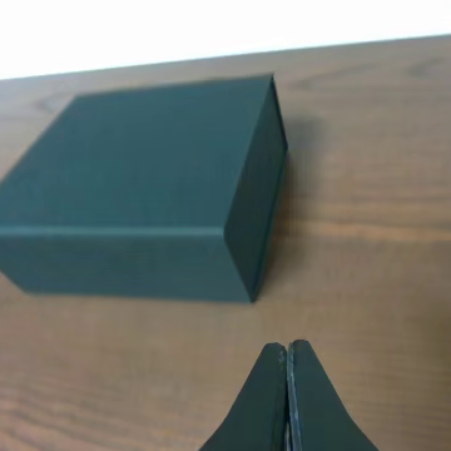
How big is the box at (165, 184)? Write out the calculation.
True size ≈ 21.4 cm
Endpoints: (4, 178), (276, 189)
Size in pixels = √((276 - 4)² + (189 - 178)²) = 272 px
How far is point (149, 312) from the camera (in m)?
0.31
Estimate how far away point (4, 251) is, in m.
0.29
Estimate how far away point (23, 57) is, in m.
0.69
